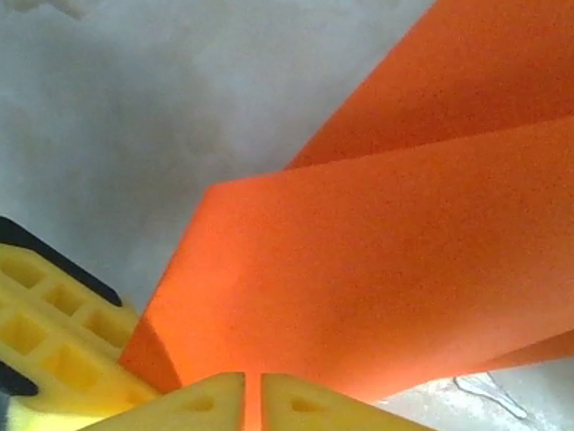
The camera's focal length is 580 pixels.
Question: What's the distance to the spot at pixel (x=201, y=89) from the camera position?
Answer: 142 mm

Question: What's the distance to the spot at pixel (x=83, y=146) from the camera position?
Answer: 167 mm

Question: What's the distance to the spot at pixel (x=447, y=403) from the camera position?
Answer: 123 mm

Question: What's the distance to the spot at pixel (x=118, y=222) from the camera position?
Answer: 164 mm

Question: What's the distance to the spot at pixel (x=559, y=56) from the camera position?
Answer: 98 mm

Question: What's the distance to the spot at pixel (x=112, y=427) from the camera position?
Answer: 73 mm

